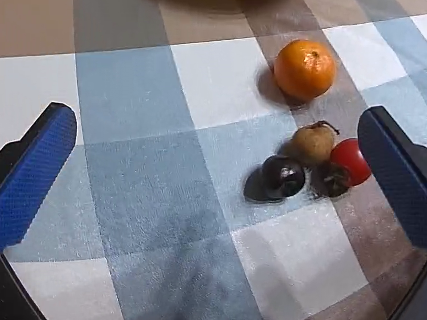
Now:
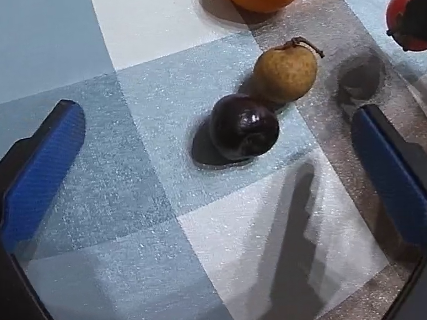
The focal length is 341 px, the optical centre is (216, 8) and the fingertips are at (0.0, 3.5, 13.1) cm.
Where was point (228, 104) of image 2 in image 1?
[273, 161]
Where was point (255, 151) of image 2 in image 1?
[288, 194]
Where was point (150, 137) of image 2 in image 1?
[217, 178]
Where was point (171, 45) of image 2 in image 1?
[235, 115]
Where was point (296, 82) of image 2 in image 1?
[319, 151]
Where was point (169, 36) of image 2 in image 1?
[234, 108]
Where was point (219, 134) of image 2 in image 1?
[266, 180]
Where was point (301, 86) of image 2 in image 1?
[322, 154]
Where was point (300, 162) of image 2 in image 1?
[315, 205]
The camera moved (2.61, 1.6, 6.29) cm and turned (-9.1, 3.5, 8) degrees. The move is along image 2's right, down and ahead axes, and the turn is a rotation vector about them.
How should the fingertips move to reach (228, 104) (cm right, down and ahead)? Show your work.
Same point in image 1: (273, 161)
Lens distortion: too large to triangulate
Depth by eye ≈ 11.8 cm
Right of the camera = (x - centre x) × depth / focal length = (228 - 216) × 11.8 / 341 = 0.4 cm
Down from the camera = (y - centre y) × depth / focal length = (104 - 8) × 11.8 / 341 = 3.3 cm
From the fingertips = (right, down, depth) - fingertips = (0.4, 3.3, 11.8) - (0.0, 3.5, 13.1) = (0.4, -0.2, -1.3) cm
Would closing now pinch that exact spot? yes
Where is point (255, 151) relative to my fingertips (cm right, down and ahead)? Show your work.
Same point in image 1: (288, 194)
Lens distortion: too large to triangulate
Depth by eye ≈ 11.4 cm
Right of the camera ≈ 1.4 cm
Down from the camera ≈ 5.2 cm
From the fingertips = (right, down, depth) - fingertips = (1.4, 5.2, 11.4) - (0.0, 3.5, 13.1) = (1.4, 1.7, -1.7) cm
Would closing now pinch that exact spot? maybe
